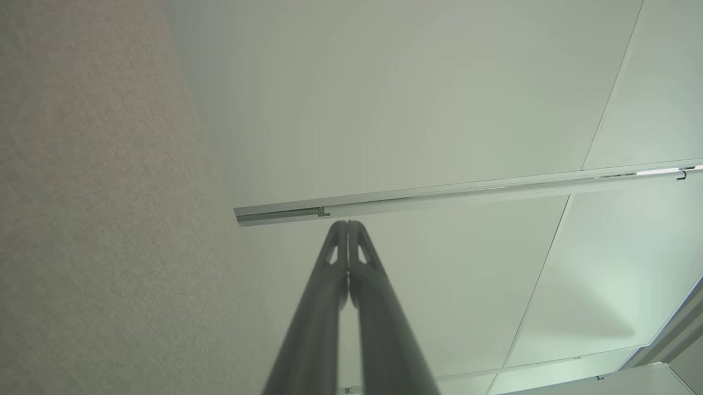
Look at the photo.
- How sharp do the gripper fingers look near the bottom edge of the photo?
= They look blurry and out of focus there.
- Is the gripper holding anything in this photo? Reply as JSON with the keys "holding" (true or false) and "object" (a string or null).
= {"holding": false, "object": null}
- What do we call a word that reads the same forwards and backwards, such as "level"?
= A palindrome
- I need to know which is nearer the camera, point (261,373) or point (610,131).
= point (261,373)
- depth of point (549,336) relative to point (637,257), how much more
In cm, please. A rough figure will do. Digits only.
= 22
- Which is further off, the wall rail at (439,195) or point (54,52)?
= wall rail at (439,195)
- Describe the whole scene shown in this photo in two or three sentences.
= A pair of dark gripper fingers points up from the bottom edge toward large, pale, smooth panels separated by thin seams and a long metallic rail. A plain, slightly textured beige-grey surface fills the left side. The view is tilted, and no loose objects are in sight.
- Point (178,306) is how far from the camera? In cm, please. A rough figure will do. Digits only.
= 24
